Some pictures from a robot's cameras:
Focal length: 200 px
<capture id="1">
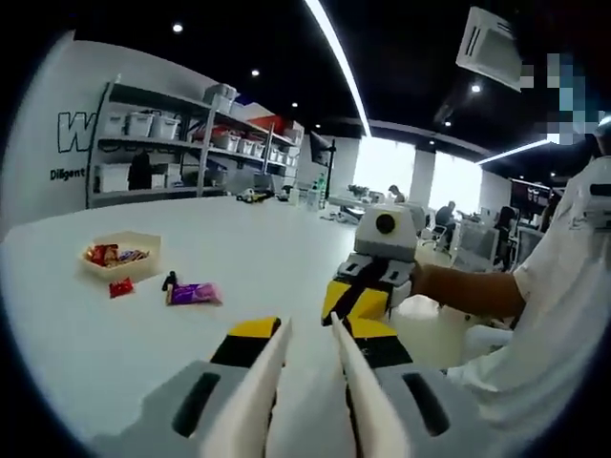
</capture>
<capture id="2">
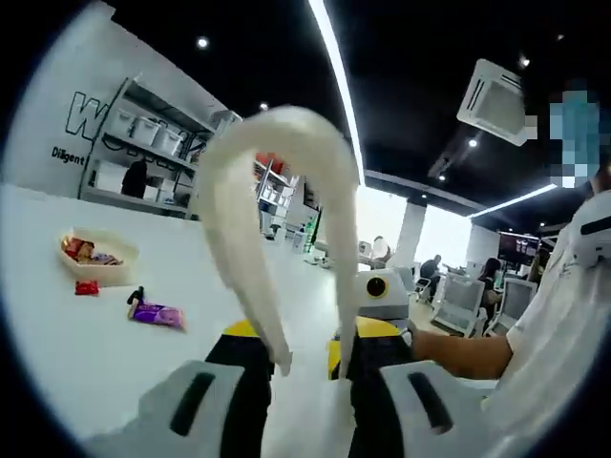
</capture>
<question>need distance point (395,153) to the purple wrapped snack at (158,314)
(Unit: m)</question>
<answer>4.44</answer>
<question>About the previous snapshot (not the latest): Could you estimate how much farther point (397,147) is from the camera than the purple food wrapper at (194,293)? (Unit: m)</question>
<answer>4.62</answer>
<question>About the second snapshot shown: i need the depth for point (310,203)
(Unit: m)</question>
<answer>2.15</answer>
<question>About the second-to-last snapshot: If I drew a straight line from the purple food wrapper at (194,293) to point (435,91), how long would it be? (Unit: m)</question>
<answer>3.96</answer>
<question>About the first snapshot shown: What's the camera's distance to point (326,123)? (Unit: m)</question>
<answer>5.17</answer>
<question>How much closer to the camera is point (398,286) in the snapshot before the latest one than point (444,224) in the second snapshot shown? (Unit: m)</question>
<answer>4.55</answer>
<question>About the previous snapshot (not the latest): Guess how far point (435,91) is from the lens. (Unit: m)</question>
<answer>2.33</answer>
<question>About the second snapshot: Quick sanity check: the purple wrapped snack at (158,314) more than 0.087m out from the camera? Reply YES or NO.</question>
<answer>YES</answer>
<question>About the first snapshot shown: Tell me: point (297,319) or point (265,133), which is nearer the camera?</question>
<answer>point (297,319)</answer>
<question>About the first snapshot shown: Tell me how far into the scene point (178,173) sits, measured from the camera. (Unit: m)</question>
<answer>2.11</answer>
